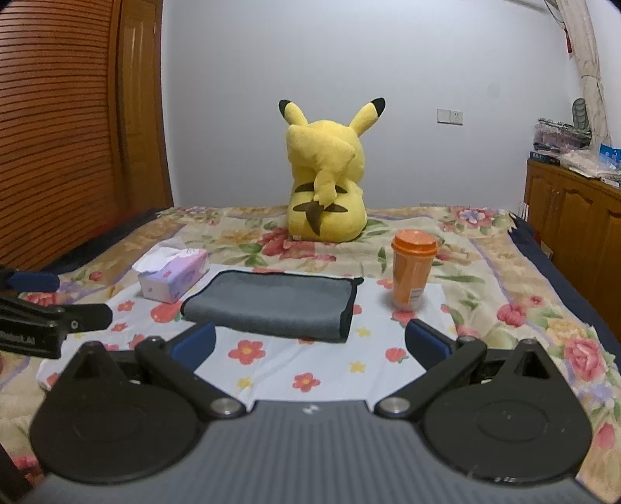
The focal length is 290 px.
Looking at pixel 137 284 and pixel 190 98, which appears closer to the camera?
pixel 137 284

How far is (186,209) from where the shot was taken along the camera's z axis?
113.0 cm

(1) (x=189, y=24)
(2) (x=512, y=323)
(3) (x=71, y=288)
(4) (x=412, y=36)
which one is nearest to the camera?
(2) (x=512, y=323)

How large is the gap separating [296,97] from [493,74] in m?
1.280

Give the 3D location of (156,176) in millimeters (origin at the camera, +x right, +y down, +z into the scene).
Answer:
(-1116, -558, 1792)

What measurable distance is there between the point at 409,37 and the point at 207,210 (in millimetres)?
1534

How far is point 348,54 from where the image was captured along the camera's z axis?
142.0cm

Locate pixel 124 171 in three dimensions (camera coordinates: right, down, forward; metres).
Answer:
(-0.738, -0.326, 0.923)

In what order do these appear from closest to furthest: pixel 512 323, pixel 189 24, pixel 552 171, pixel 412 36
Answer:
pixel 512 323, pixel 552 171, pixel 412 36, pixel 189 24

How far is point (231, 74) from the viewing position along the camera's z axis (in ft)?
5.174

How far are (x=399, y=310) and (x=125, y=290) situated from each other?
0.588 m

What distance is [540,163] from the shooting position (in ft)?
4.173

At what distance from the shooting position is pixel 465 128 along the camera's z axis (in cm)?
146.3

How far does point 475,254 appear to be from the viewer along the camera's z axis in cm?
72.4

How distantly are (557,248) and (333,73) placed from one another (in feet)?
5.423

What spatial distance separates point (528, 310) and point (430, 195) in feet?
4.407

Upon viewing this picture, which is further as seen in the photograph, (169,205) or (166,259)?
(169,205)

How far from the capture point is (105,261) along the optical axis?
683 mm

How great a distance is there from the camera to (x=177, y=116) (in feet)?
5.753

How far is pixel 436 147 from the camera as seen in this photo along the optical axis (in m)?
1.560

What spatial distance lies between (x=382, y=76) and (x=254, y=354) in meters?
1.676

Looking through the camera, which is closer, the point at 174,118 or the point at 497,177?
the point at 497,177

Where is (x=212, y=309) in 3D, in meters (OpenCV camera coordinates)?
(-0.172, 0.095, 0.472)
